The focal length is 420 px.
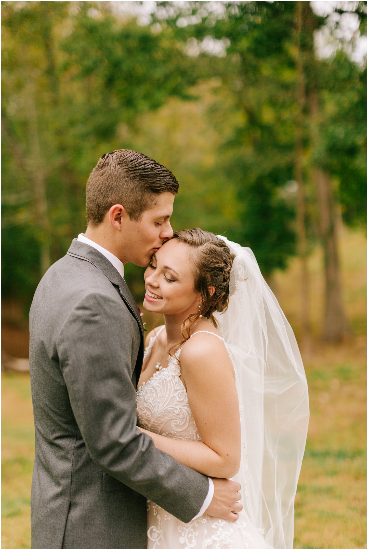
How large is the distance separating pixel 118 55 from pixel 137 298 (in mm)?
9873

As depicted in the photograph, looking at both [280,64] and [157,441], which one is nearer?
[157,441]

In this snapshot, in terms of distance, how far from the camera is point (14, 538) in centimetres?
411

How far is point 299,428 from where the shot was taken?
2.93 metres

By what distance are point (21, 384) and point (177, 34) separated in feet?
33.3

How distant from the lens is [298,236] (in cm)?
1312

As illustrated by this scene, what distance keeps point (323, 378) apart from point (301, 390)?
801 centimetres

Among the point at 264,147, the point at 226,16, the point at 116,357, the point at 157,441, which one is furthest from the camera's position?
the point at 264,147

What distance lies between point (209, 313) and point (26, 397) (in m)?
9.44

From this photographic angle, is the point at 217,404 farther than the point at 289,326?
No

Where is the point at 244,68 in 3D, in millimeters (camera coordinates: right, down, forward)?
(1697, -5767, 11797)

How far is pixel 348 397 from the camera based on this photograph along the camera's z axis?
9219mm

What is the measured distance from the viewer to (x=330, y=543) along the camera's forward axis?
4.02 metres

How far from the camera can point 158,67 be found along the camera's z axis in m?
11.2

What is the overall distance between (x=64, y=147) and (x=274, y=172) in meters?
7.23

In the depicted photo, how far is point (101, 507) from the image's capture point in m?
1.89

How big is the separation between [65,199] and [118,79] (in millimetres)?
5624

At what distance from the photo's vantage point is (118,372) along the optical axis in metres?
1.68

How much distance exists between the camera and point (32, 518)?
2025mm

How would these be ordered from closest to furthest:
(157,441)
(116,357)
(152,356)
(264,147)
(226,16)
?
(116,357) < (157,441) < (152,356) < (226,16) < (264,147)

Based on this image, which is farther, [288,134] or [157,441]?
[288,134]

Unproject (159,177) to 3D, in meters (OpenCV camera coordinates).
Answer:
(-0.12, -0.48, 2.08)

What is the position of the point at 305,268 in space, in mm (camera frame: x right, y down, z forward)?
(3364, -191, 11727)
